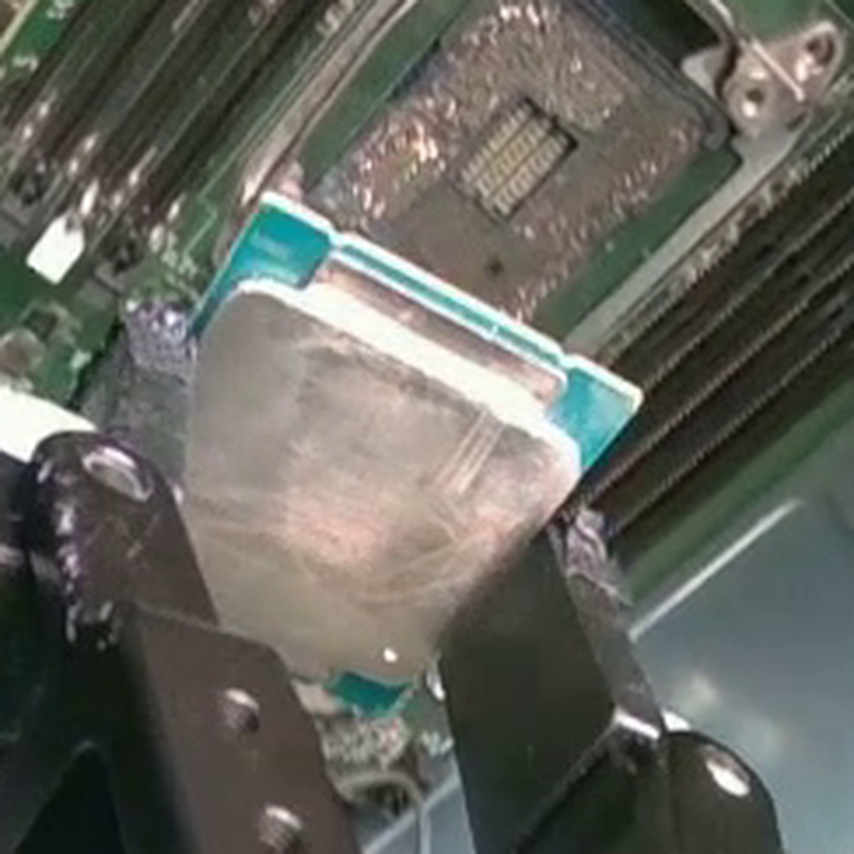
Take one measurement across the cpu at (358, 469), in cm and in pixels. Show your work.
True size ≈ 3.9 cm
Edges: (193, 378), (508, 551)
Size in the image = √((508 - 193)² + (551 - 378)²) = 359 px
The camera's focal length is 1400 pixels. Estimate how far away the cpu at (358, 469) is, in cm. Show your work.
Distance = focal length · true size / size in the image = 1400 · 3.9 / 359 = 15.2 cm
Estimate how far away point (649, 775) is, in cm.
11.7
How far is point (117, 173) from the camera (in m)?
0.254
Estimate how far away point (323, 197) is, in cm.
25.5
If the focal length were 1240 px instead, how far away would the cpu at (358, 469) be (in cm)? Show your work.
Distance = focal length · true size / size in the image = 1240 · 3.9 / 359 = 13.5 cm
